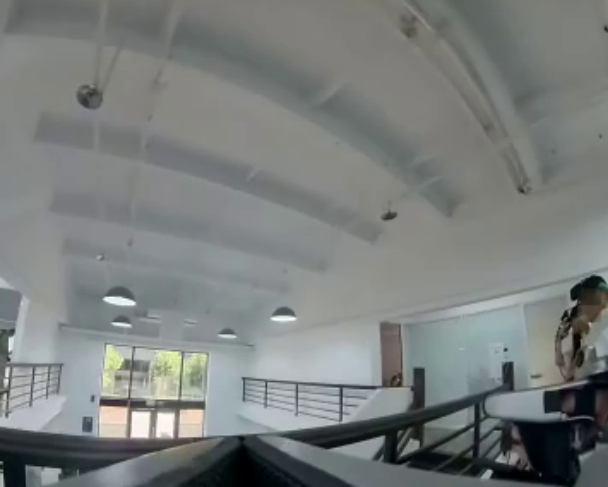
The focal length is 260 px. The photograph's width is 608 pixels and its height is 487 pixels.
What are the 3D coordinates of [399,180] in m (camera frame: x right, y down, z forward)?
(1.231, -0.818, 3.483)

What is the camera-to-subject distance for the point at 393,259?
514.3 centimetres

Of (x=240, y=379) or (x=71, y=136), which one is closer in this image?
(x=71, y=136)

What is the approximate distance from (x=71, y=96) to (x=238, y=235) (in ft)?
11.641

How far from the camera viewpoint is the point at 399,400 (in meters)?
3.443

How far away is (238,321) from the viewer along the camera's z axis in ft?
24.271

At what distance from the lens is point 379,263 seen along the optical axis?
5342 mm

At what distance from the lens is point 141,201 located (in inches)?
147.69

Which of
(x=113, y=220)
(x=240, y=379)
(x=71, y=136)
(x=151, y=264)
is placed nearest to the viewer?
(x=71, y=136)

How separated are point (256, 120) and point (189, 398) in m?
7.096

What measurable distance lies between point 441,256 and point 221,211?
374.8 centimetres

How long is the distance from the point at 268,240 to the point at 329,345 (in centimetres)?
274.2

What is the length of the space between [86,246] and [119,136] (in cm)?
293.8

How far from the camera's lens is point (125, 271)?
514.4 centimetres

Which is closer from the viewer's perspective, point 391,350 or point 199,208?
point 199,208

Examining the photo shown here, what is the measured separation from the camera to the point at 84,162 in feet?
9.165

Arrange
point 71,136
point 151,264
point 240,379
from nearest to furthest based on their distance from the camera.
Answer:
1. point 71,136
2. point 151,264
3. point 240,379

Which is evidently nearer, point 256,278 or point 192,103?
point 192,103

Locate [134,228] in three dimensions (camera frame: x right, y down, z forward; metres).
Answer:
(-2.834, -0.379, 3.901)

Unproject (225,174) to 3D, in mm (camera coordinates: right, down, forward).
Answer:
(-1029, -978, 3503)

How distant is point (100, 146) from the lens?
2.589m

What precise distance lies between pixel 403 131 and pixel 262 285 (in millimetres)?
4584

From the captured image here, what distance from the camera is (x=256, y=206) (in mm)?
4261
